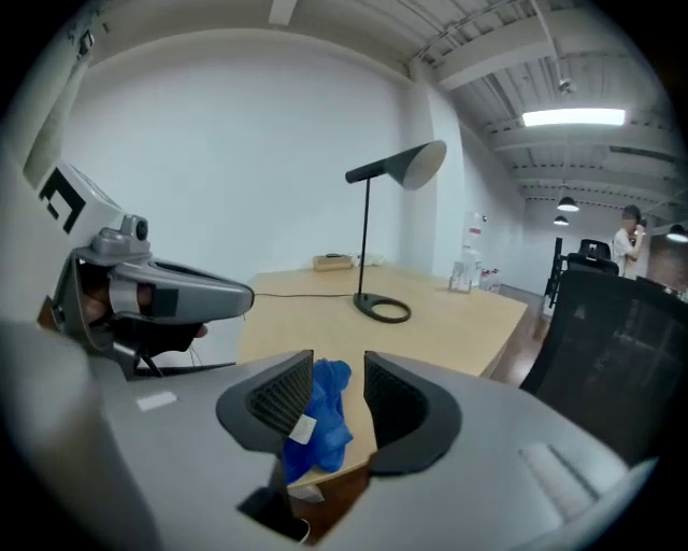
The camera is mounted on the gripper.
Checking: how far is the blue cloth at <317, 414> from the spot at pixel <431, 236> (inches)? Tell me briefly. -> 55 inches or so.
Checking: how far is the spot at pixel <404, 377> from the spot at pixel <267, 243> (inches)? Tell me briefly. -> 41 inches or so.
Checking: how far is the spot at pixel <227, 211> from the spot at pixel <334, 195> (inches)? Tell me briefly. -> 28 inches or so.
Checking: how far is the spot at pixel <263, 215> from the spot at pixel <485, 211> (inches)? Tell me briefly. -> 120 inches or so.
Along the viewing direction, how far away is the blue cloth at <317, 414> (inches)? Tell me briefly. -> The depth is 6 inches.
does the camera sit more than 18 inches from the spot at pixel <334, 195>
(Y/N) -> Y
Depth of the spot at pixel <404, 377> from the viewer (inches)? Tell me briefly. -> Roughly 3 inches from the viewpoint.
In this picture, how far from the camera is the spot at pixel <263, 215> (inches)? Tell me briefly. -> 36 inches or so.
